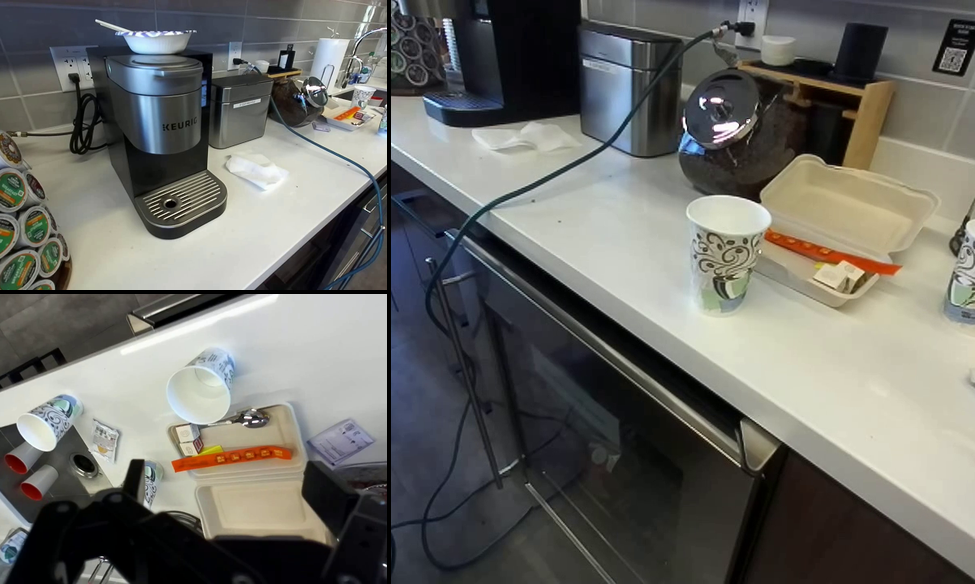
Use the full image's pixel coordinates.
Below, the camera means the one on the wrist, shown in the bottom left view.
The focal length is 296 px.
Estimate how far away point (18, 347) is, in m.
1.77
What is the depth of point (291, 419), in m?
0.48
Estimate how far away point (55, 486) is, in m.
1.19
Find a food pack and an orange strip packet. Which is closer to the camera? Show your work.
Food pack: at (257, 506), depth ≈ 60.2 cm
Orange strip packet: at (238, 457), depth ≈ 54.4 cm
Compare the depths: 54.4 < 60.2
Closer to the camera: orange strip packet
